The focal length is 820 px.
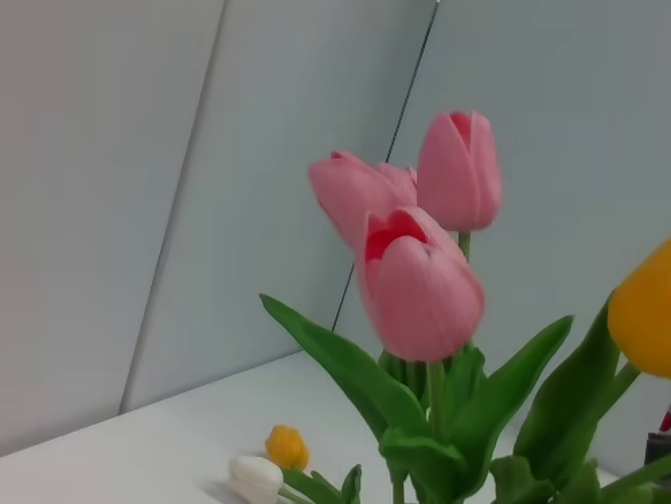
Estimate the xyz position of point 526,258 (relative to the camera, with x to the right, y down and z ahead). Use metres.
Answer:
(0.231, 0.008, 1.003)

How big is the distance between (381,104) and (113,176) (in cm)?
46.1

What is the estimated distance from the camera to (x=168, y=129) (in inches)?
25.93

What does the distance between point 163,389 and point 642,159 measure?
579mm

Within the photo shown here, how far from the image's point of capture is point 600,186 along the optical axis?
3.143ft

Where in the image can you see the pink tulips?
(416, 282)

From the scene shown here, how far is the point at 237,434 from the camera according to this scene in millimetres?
750

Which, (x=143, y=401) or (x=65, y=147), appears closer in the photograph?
(x=65, y=147)

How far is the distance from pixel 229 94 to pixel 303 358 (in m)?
0.391

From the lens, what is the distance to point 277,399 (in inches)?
33.78

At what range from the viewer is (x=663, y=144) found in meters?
0.925

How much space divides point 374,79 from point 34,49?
0.509 metres

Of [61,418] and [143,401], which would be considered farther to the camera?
[143,401]

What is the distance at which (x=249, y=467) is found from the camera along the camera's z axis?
24.75 inches

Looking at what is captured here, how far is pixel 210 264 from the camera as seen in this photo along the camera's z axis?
0.780 m

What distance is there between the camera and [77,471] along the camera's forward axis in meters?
0.612

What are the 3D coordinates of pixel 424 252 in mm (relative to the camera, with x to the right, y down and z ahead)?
(24, 0, 224)

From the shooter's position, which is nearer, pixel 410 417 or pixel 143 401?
pixel 410 417
